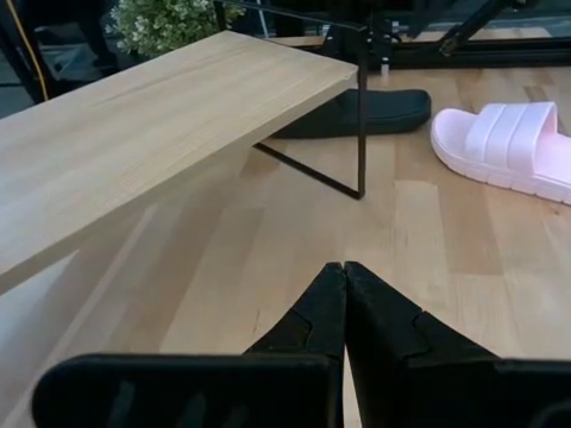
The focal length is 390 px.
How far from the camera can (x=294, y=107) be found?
29.8 centimetres

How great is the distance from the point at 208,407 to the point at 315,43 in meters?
0.884

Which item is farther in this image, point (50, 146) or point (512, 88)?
point (512, 88)

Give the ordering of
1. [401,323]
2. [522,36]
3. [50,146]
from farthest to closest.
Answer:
[522,36] → [50,146] → [401,323]

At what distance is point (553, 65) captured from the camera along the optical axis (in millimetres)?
693

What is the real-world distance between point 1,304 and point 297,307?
0.417 meters

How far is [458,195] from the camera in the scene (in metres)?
0.421

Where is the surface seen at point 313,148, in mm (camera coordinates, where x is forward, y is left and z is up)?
(550, -40, 94)

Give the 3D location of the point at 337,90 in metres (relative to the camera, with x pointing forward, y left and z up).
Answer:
(0.323, -0.044, 0.104)

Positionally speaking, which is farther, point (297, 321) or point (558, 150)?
point (558, 150)

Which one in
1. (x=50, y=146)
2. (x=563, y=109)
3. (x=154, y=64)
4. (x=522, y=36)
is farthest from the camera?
(x=522, y=36)

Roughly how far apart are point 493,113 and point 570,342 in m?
0.279

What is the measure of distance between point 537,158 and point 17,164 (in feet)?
1.602

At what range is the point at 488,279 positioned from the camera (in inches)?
12.88

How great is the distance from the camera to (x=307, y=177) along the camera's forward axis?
492 millimetres

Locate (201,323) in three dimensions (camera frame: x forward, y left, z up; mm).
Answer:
(337, 73, -96)

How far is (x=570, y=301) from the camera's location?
30.3cm

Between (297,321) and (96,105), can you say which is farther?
(96,105)

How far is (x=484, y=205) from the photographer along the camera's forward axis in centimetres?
40.3

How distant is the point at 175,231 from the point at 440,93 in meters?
0.493

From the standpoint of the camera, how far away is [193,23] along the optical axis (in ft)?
1.873

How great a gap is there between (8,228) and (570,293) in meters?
0.410

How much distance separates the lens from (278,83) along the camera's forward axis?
32.9 cm
